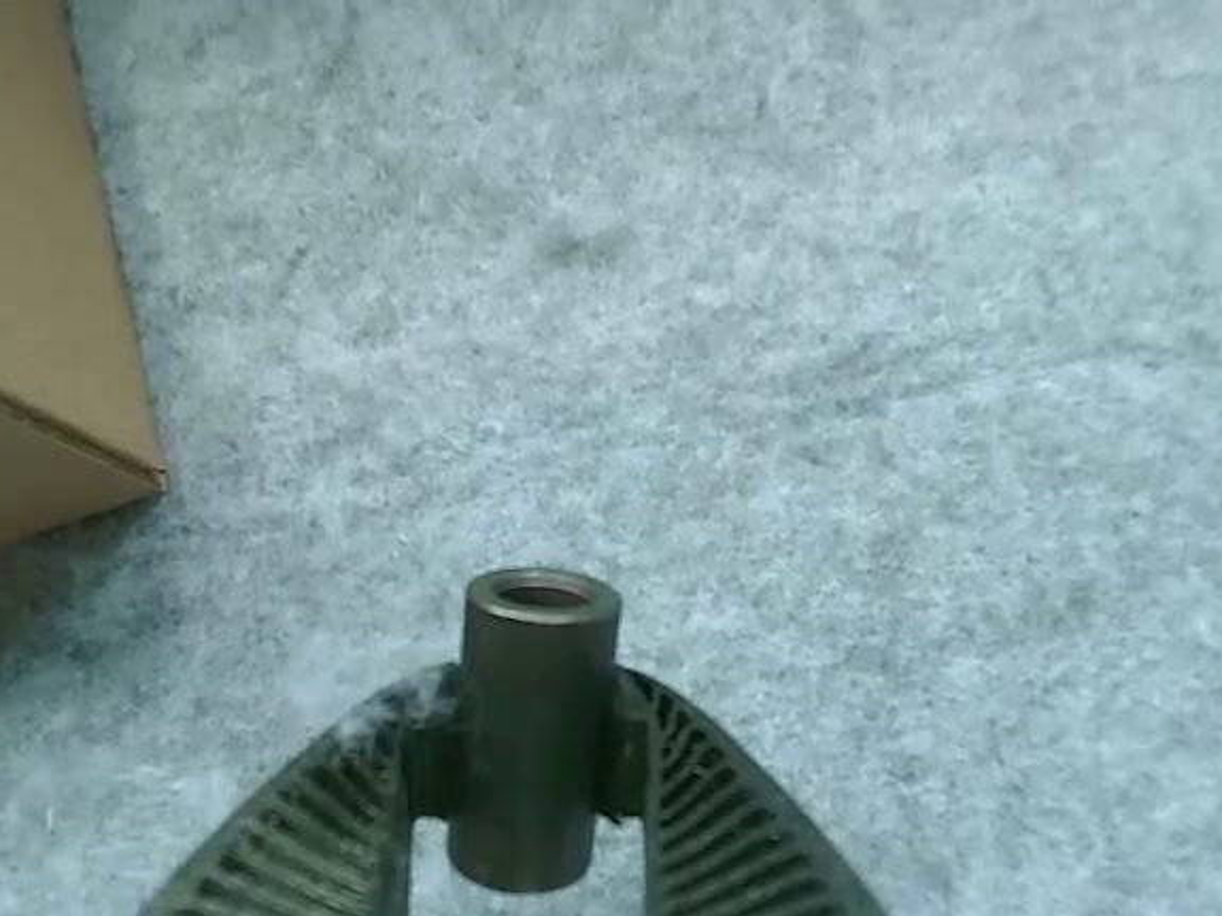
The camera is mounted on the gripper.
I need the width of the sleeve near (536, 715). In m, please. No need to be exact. 0.02
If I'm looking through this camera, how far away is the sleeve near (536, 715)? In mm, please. 109
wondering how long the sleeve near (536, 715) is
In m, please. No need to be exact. 0.04
